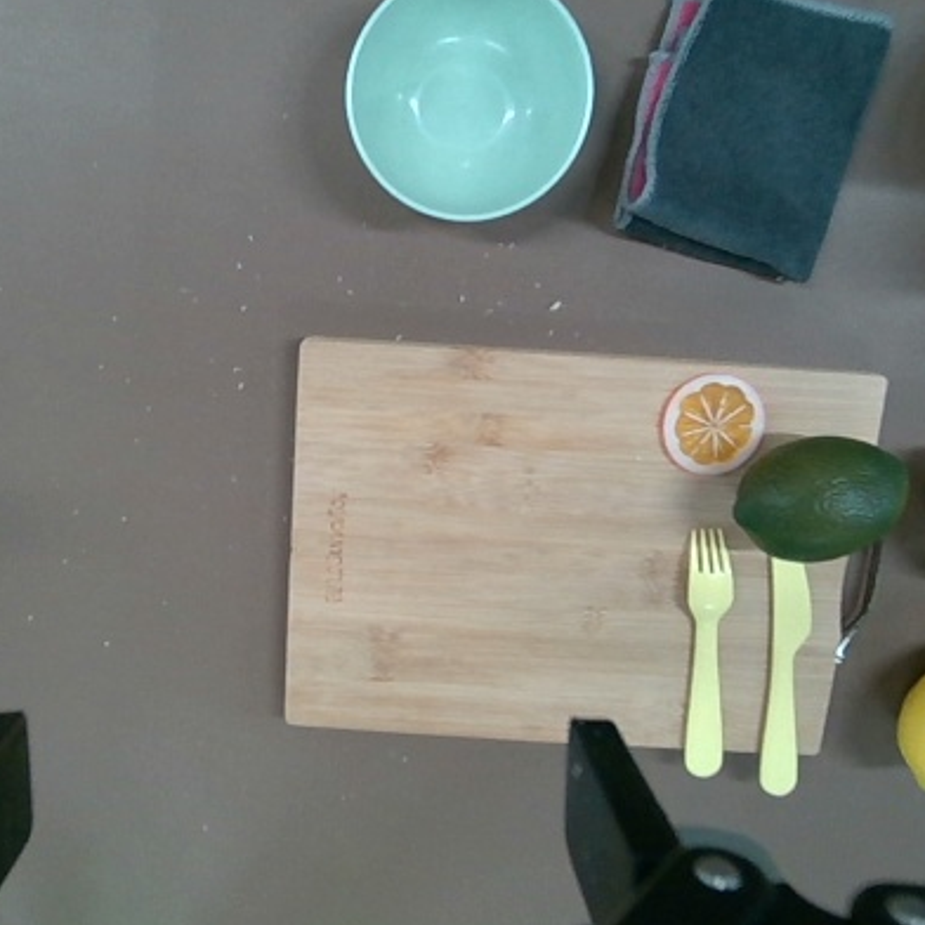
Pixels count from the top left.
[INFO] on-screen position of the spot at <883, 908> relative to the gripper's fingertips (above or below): below
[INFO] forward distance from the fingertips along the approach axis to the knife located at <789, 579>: 351 mm
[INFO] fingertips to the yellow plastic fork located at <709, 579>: 410 mm
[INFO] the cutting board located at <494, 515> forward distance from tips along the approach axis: 357 mm
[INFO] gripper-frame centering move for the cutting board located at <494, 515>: right: 87 mm, down: 44 mm
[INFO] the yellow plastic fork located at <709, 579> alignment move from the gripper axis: right: 208 mm, down: 78 mm
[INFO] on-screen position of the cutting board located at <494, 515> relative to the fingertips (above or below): above
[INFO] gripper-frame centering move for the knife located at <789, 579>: right: 258 mm, down: 81 mm
